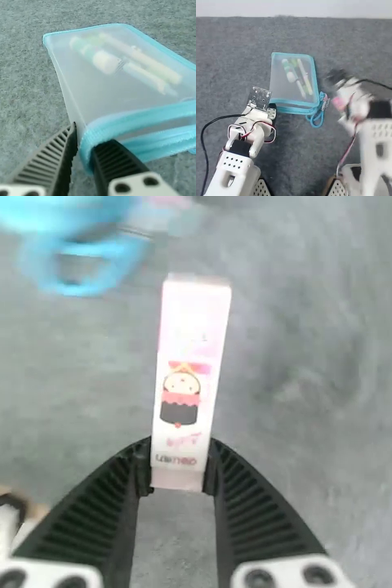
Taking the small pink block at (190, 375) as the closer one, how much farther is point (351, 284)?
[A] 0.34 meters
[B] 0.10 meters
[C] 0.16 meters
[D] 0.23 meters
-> B
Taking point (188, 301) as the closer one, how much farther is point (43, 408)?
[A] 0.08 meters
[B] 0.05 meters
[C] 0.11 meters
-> C
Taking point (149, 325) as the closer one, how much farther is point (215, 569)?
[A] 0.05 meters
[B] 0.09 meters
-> A
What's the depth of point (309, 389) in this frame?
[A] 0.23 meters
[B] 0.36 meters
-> A
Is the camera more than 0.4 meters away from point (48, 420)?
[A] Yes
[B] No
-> B
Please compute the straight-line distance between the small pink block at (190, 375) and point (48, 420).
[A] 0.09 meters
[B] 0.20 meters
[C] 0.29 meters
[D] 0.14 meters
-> D
